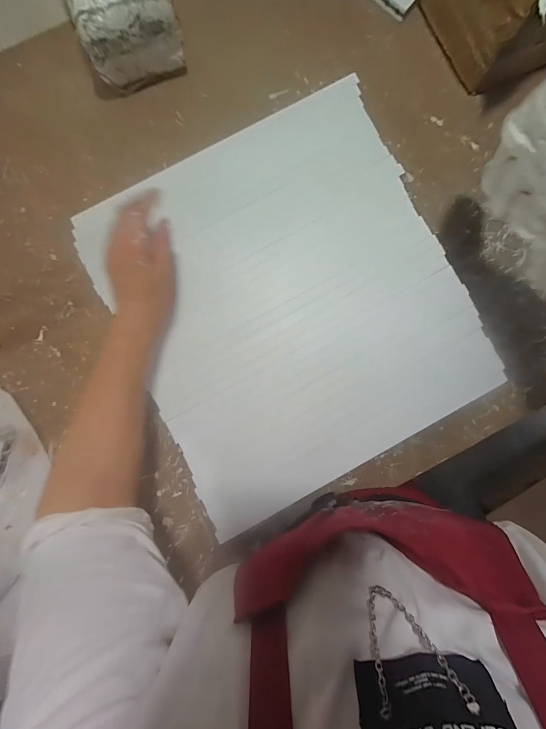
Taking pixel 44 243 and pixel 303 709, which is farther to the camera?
pixel 44 243

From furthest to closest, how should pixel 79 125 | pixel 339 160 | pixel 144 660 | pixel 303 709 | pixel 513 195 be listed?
pixel 79 125 → pixel 339 160 → pixel 513 195 → pixel 144 660 → pixel 303 709

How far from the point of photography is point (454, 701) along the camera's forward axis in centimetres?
14.3

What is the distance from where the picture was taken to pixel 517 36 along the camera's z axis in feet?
1.323

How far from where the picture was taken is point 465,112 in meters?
0.476

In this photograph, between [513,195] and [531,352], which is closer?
[513,195]

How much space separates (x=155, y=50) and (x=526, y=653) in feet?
2.256

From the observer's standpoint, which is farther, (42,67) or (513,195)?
(42,67)

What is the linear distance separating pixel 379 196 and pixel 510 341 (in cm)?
28.4

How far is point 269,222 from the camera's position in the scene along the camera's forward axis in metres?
0.408

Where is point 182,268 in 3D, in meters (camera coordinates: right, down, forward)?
(-0.112, -0.117, 0.381)

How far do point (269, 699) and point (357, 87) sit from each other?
0.635 meters

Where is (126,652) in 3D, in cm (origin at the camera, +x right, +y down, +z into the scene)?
(-8.9, 17.4, 17.9)

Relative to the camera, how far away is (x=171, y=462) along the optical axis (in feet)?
1.385

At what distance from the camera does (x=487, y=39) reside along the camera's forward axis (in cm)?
42.3

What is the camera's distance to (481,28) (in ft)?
1.391

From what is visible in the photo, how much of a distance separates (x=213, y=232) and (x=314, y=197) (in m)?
0.141

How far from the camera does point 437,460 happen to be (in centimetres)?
42.6

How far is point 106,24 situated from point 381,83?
1.234 feet

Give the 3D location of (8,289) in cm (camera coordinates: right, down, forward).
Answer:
(-37.5, -10.5, 43.9)

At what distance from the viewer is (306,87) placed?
1.539ft

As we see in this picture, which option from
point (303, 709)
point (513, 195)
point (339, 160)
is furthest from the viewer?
point (339, 160)

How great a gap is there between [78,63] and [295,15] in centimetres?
33.3
